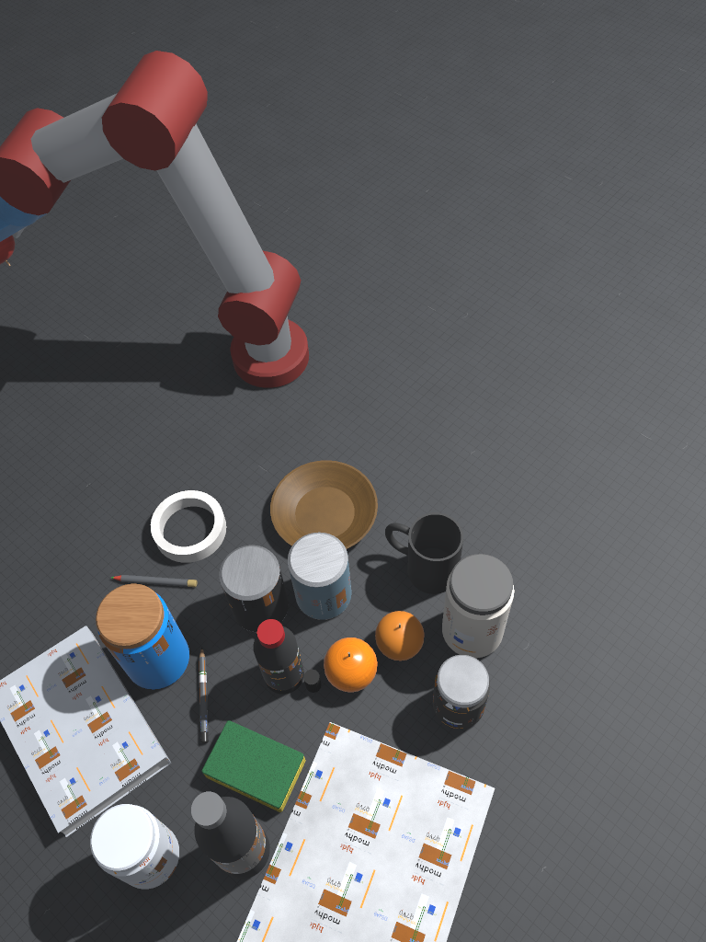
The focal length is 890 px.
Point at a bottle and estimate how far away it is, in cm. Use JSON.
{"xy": [278, 657], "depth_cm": 102.0}
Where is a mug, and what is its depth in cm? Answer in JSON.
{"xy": [432, 544], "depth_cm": 119.5}
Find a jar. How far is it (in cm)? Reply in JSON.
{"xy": [134, 846], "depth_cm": 90.6}
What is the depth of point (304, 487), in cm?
126.1
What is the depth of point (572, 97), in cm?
170.3
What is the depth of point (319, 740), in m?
1.080
